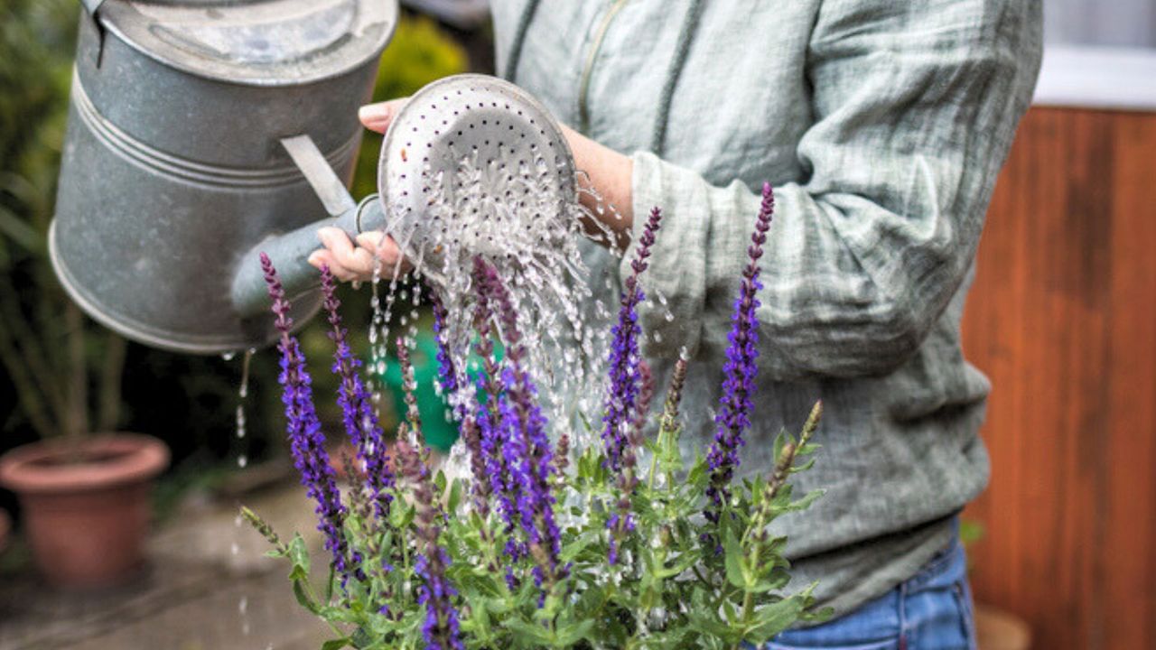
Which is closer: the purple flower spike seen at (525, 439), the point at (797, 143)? The purple flower spike seen at (525, 439).
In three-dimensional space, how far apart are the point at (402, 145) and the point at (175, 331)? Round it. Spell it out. One foot.
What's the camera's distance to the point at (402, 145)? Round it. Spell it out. Four feet.
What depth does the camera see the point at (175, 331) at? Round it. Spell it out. Five feet.
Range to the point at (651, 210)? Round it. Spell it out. Four feet.
